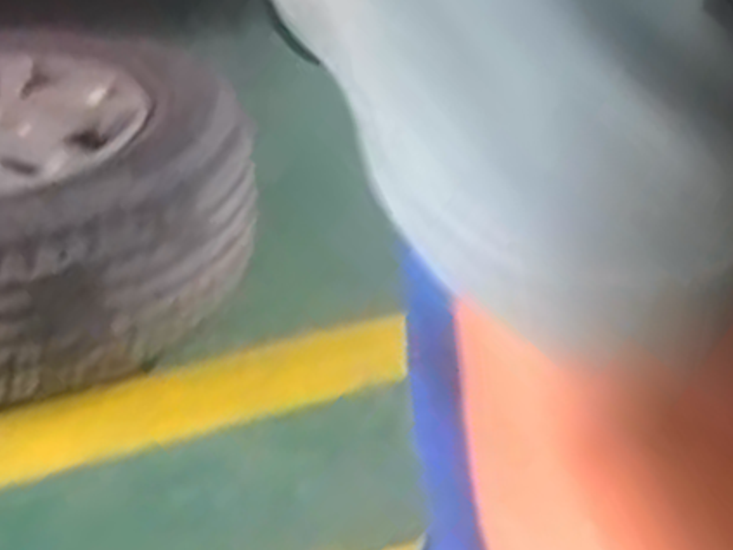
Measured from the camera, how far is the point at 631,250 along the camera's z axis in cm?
26.3

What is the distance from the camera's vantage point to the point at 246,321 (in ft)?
4.412

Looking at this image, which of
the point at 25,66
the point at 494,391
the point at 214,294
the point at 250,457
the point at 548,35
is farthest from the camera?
the point at 25,66

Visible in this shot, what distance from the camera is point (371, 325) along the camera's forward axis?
1375 millimetres

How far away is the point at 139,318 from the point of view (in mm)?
1254

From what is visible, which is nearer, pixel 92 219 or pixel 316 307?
pixel 92 219

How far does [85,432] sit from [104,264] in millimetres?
171

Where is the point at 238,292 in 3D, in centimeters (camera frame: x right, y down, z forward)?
(-12.5, 1.7, 135.2)

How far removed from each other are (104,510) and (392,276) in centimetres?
43.6

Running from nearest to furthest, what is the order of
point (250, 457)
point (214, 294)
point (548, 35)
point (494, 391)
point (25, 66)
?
1. point (548, 35)
2. point (494, 391)
3. point (250, 457)
4. point (214, 294)
5. point (25, 66)

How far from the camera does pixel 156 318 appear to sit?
127.7cm

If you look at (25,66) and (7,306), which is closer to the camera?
(7,306)

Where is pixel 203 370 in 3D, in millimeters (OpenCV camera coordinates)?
(-154, 90, 1305)

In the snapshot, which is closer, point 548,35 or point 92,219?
point 548,35

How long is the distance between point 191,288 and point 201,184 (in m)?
0.102

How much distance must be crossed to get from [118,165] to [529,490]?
1.017 m

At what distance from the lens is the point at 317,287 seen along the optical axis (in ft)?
4.566

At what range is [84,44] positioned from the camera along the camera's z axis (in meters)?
1.576

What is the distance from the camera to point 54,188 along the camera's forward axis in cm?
122.0

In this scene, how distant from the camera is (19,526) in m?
1.072

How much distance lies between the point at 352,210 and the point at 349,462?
14.49 inches

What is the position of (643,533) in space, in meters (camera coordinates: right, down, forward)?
(0.055, 0.052, 0.286)

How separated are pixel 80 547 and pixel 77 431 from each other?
0.659 feet
